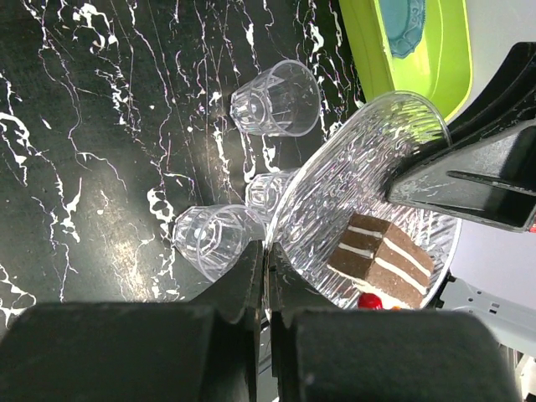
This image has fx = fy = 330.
The cake at pixel column 374, row 255: how wide, in centimetres? Answer in JSON.
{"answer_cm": 3.7}
How far is it from the blue plate at pixel column 403, row 16 over to the cake at pixel column 374, row 255, in centimetres? Answer in JSON.
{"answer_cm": 62.4}
Which has the larger depth value, the blue plate or the cake at pixel column 374, row 255? Answer in JSON.
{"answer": "blue plate"}
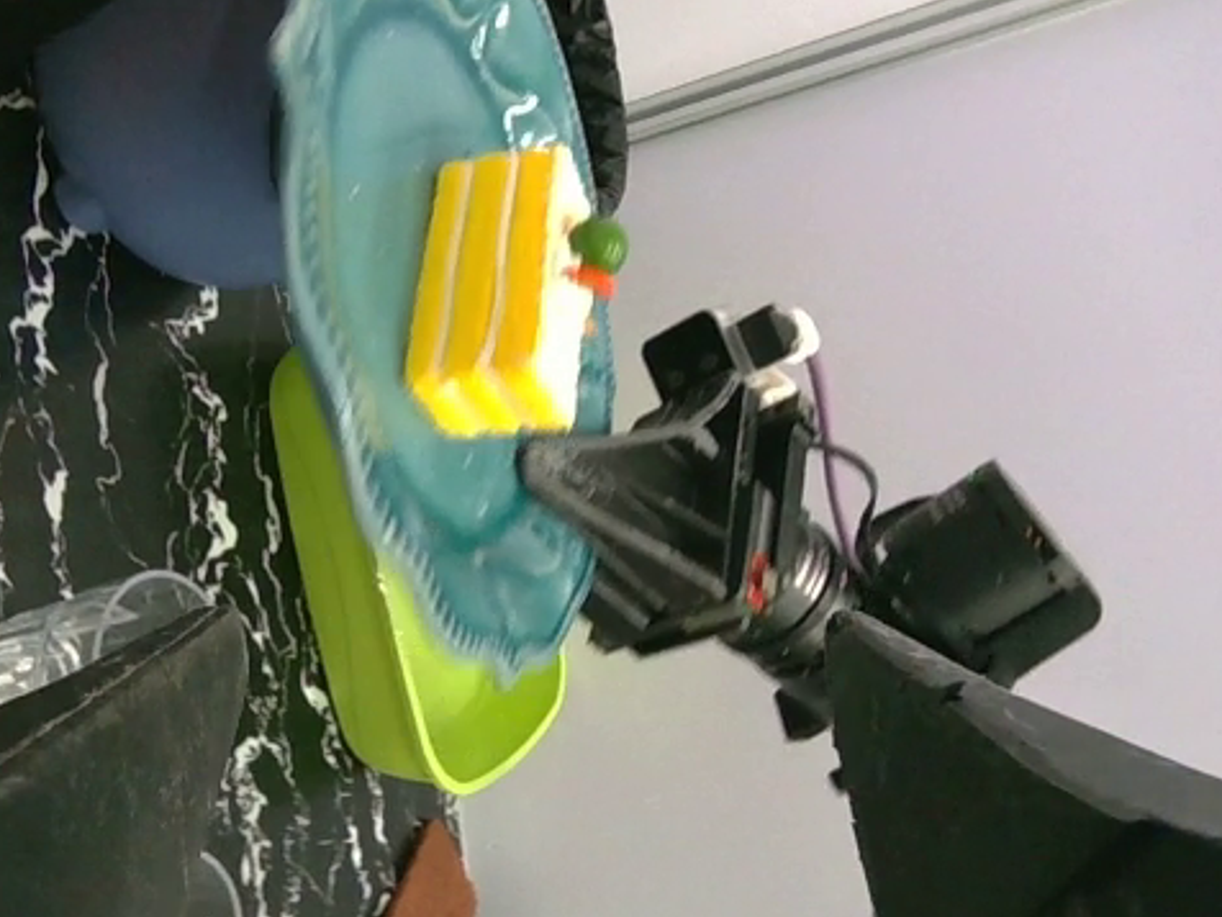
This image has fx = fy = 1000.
How far is it from the lime-green tray at pixel column 414, row 720 over to the cake at pixel column 522, row 258, in centimetres? Answer in JSON.
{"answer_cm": 45.9}
Which has the larger depth value, the lime-green tray or the blue plate? Answer in JSON.
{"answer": "lime-green tray"}
